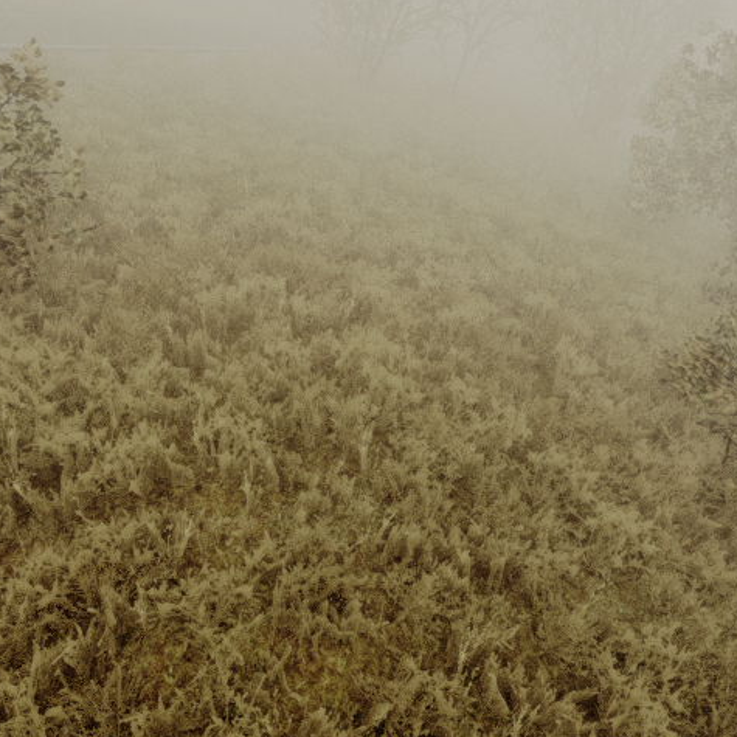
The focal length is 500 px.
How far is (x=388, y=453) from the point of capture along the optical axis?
437 centimetres

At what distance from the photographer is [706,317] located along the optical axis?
7440 mm

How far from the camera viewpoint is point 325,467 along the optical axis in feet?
14.4

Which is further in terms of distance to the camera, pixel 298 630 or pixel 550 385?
pixel 550 385

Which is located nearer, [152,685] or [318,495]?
[152,685]

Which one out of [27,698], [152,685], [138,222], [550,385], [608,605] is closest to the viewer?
[27,698]

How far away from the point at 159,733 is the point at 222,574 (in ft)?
2.69

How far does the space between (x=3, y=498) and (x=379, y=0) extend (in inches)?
823

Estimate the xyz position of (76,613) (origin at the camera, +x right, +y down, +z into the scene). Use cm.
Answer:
(-178, 148, 313)

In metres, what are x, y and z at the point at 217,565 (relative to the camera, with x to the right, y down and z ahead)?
(-1.04, 1.35, 3.54)

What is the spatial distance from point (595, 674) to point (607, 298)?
5964 mm

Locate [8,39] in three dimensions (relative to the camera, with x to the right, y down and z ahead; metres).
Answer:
(-10.00, -9.17, 13.37)

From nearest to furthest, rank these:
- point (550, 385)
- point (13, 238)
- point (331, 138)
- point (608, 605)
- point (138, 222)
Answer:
point (608, 605) < point (13, 238) < point (550, 385) < point (138, 222) < point (331, 138)

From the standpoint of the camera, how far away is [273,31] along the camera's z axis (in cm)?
2910

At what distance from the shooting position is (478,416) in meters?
5.00

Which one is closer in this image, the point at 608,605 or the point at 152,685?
the point at 152,685

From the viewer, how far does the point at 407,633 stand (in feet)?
11.1

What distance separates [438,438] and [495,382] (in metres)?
1.16

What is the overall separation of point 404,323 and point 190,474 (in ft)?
9.23

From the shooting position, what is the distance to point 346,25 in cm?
1723

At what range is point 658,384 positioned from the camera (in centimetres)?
594

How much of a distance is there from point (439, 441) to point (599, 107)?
876 inches

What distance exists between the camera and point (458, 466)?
13.6 feet
